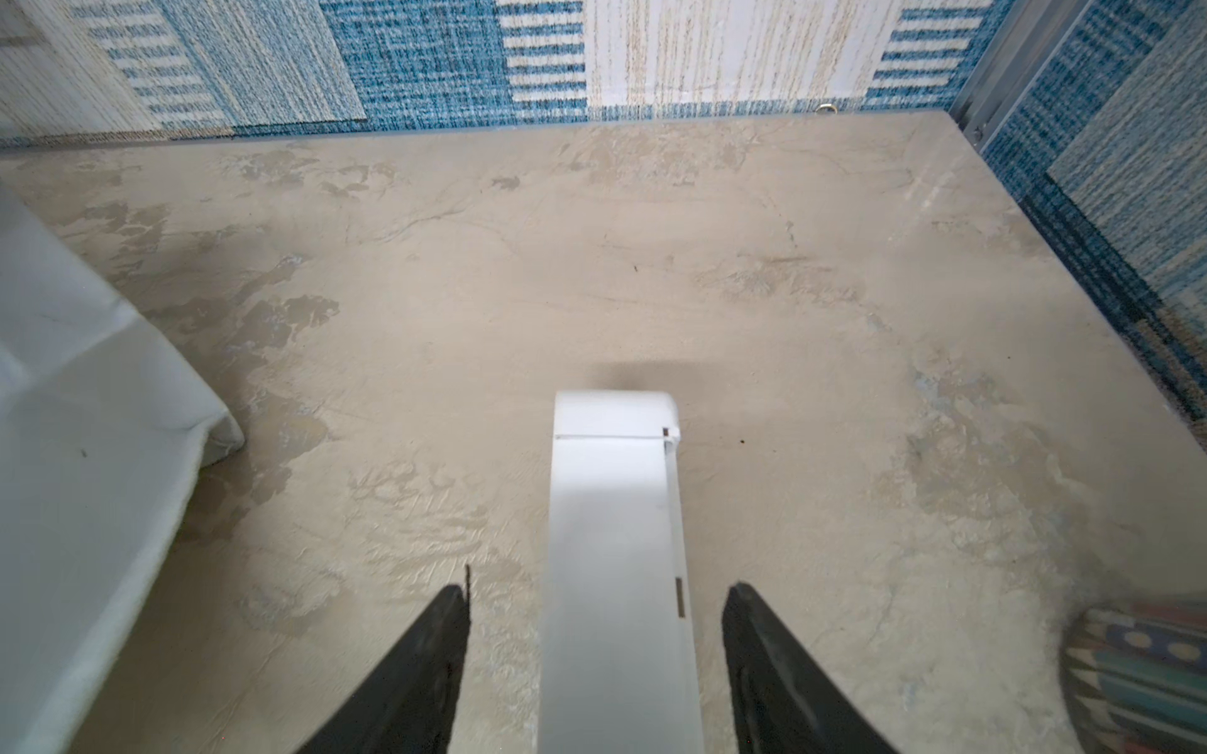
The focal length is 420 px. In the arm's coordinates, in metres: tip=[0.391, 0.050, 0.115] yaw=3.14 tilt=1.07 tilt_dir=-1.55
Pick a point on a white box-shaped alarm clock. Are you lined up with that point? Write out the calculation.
White box-shaped alarm clock: pixel (613, 523)
Spot straight below the gripper: (603, 630)
Gap right in the image ≈ 0.003 m
Gap up in the image ≈ 0.028 m
Image right, in the arm's axes = (cos(yaw), sin(yaw)) = (cos(3.14), sin(3.14)) = (-1.000, 0.002)
Image up, in the arm's axes = (-sin(yaw), cos(yaw)) = (-0.002, -1.000)
Move = gap right * image right + gap up * image up = 0.003 * (-1.000, 0.002) + 0.028 * (-0.002, -1.000) = (-0.003, -0.028) m
Target = tip + move = (0.391, 0.050) + (-0.003, -0.028) = (0.388, 0.022) m
Length of the move = sqrt((-0.003)^2 + (-0.028)^2) = 0.028 m
Lined up (within 0.02 m)? 0.028 >= 0.02, so no
